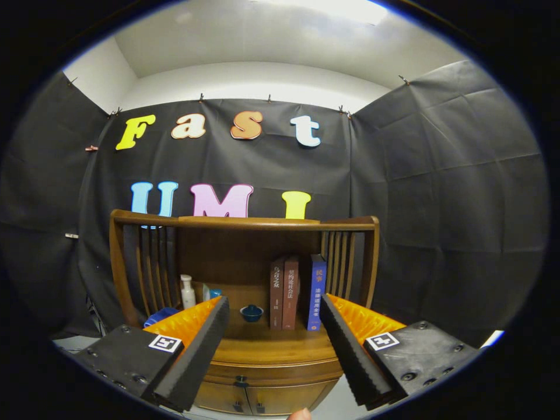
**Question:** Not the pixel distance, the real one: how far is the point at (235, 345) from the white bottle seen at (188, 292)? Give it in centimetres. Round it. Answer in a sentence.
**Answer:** Going straight from the point at (235, 345) to the white bottle seen at (188, 292) covers 24 cm.

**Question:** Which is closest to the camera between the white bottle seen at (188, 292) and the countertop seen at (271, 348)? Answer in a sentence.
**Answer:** Of the white bottle seen at (188, 292) and the countertop seen at (271, 348), the lower depth value goes to the countertop.

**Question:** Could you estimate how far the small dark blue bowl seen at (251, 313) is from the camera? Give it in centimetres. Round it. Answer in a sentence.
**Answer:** The estimated depth of the small dark blue bowl seen at (251, 313) from the camera is 51 cm.

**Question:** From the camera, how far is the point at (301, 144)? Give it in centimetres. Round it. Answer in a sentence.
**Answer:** In camera coordinates, the point at (301, 144) has a depth of 113 cm.

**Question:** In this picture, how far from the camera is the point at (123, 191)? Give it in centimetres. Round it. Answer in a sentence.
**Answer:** Seen from the camera, the point at (123, 191) lies at a depth of 87 cm.

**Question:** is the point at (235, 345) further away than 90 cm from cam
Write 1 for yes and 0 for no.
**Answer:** 0

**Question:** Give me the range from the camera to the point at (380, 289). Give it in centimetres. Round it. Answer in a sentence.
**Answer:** The depth of the point at (380, 289) is 82 cm.

